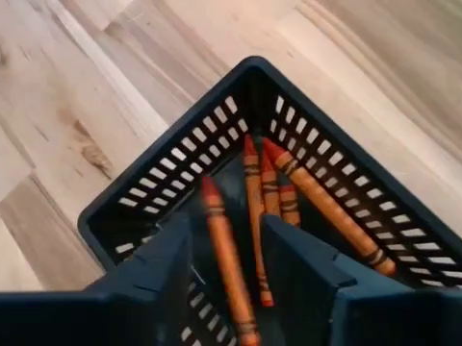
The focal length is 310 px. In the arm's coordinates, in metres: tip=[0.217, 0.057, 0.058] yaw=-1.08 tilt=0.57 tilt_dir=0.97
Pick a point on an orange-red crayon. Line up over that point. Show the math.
Orange-red crayon: pixel (374, 256)
Where the gripper would land: (254, 223)
Offset right in the image: about 0.059 m
Offset up in the image: about -0.015 m
Image right, in the arm's axes = (cos(yaw), sin(yaw)) = (cos(-1.08), sin(-1.08)) = (0.471, -0.882)
Image up, in the arm's axes = (-sin(yaw), cos(yaw)) = (0.882, 0.471)
Move = offset right * image right + offset up * image up = 0.059 * (0.471, -0.882) + (-0.015) * (0.882, 0.471) = (0.015, -0.059) m
Target = tip + move = (0.217, 0.057) + (0.015, -0.059) = (0.232, -0.002) m
Distance to move = sqrt(0.015^2 + (-0.059)^2) = 0.061 m
Lined up already (within 0.02 m)? 0.061 >= 0.02, so no
